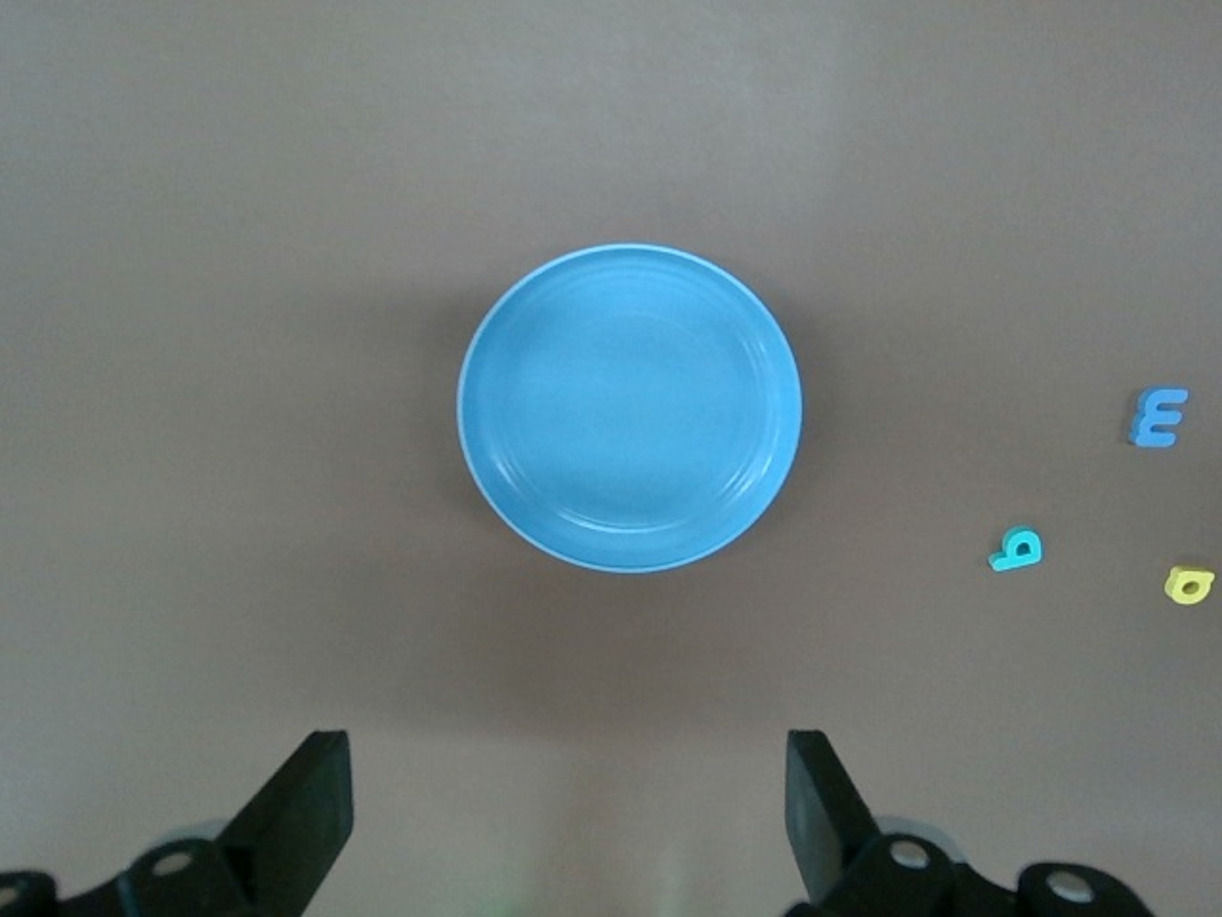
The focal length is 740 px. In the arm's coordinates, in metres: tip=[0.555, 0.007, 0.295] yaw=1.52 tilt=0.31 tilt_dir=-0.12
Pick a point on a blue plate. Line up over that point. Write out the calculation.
Blue plate: pixel (631, 392)
Spot straight below the gripper: (609, 380)
Offset right in the image ~ 0.013 m
Offset up in the image ~ -0.007 m
Image right, in the arm's axes = (cos(yaw), sin(yaw)) = (cos(1.52), sin(1.52)) = (0.051, 0.999)
Image up, in the arm's axes = (-sin(yaw), cos(yaw)) = (-0.999, 0.051)
Move = offset right * image right + offset up * image up = 0.013 * (0.051, 0.999) + (-0.007) * (-0.999, 0.051) = (0.008, 0.013) m
New position = tip + move = (0.555, 0.007) + (0.008, 0.013) = (0.563, 0.020) m
Distance to move = sqrt(0.008**2 + 0.013**2) = 0.015 m
Lined up to begin with (within 0.02 m)? 0.015 < 0.02, so yes
